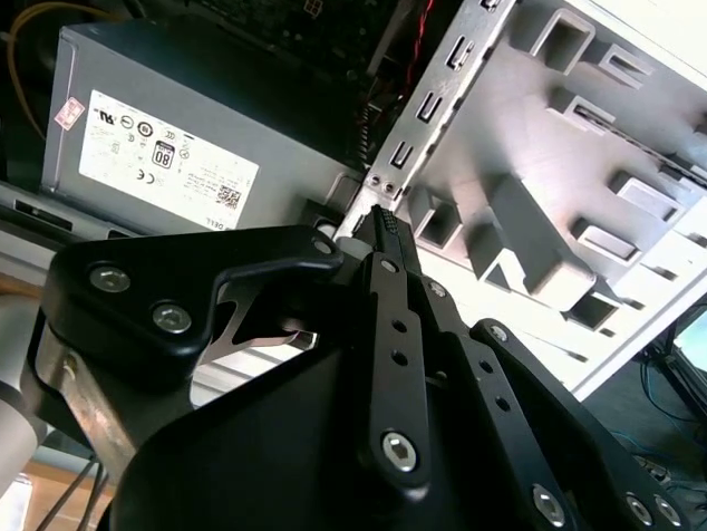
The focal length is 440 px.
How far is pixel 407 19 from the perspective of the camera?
168mm

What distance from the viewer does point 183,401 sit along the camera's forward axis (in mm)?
75

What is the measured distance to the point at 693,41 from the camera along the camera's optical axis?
30.5 centimetres

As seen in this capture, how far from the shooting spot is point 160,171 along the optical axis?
207 mm

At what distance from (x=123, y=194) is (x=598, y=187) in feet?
1.140

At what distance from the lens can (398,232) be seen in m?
0.148

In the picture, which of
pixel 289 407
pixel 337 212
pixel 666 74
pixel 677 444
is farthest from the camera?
pixel 677 444

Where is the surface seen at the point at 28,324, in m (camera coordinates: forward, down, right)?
(0.434, 0.058, -0.324)

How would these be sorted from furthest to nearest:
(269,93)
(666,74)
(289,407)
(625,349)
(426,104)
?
(625,349), (666,74), (269,93), (426,104), (289,407)

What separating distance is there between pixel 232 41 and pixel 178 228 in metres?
0.155

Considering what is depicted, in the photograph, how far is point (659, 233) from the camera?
0.380 metres

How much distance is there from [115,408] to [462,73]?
0.514 feet

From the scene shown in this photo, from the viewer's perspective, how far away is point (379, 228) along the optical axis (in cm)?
14.5

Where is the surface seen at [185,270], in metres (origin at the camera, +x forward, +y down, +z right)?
(0.087, 0.001, -0.033)

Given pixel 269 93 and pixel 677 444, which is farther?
pixel 677 444

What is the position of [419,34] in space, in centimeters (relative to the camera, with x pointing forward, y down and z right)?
(16.6, -8.8, 2.5)

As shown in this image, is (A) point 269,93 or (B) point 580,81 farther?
(B) point 580,81

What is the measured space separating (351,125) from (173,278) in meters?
0.199

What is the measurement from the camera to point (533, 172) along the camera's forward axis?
1.168 feet

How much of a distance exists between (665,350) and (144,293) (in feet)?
4.415

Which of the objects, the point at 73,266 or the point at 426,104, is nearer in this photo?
the point at 73,266

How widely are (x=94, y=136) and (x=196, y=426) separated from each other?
0.606 ft

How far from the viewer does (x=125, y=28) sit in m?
0.210
